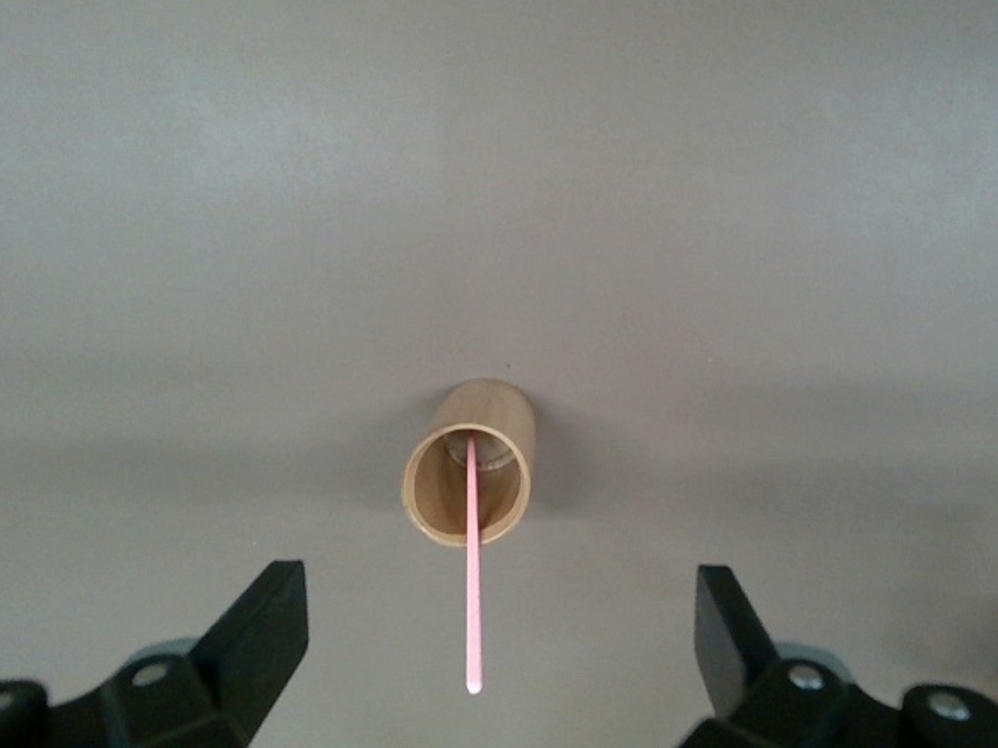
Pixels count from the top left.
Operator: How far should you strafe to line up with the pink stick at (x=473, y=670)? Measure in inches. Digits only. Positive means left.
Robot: +1.1
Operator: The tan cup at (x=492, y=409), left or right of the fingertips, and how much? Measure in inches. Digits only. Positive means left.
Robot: +1.0
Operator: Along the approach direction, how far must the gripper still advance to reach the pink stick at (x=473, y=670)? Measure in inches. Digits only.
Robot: 6.4
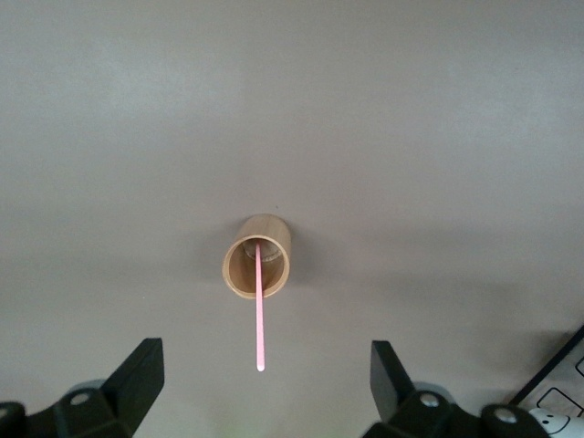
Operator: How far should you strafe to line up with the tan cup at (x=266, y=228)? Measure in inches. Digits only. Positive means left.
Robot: +0.8
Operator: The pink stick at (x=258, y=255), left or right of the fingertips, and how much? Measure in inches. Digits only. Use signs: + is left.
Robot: +1.3
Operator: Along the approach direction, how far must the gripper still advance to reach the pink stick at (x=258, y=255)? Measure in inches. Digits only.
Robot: 12.0
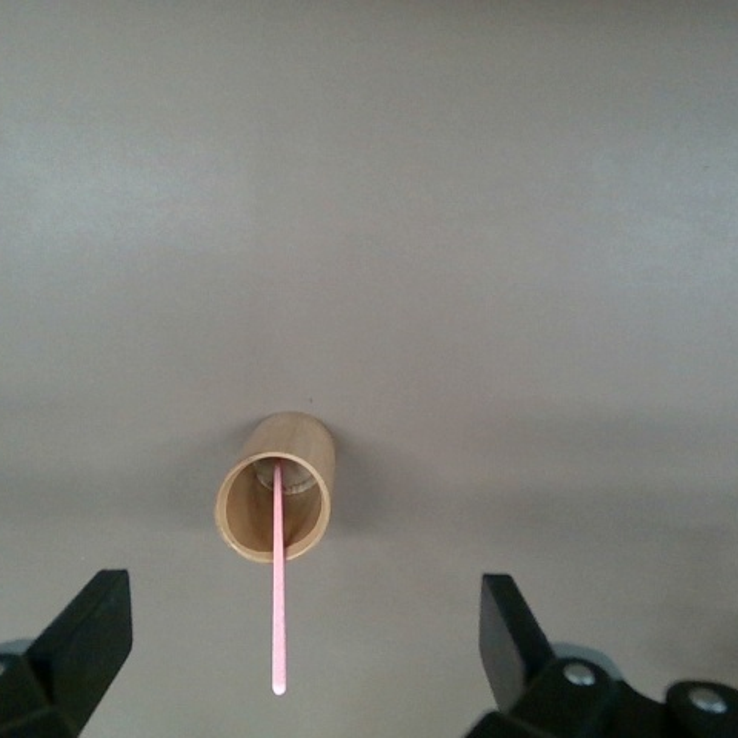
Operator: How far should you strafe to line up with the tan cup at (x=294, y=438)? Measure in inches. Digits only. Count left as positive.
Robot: +1.1
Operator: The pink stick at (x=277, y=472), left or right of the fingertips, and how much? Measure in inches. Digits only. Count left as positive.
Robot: +1.8
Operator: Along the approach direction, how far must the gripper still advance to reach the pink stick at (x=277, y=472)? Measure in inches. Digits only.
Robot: 12.5
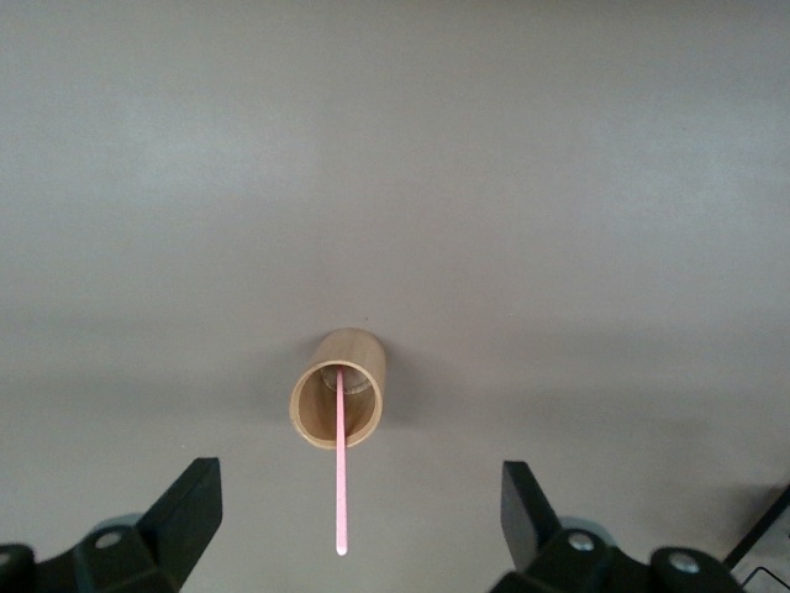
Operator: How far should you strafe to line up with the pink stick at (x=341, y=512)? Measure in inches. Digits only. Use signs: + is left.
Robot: +1.2
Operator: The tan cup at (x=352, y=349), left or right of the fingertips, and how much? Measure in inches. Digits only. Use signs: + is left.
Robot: +1.1
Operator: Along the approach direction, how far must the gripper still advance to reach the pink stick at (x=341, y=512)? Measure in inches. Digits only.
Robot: 7.0
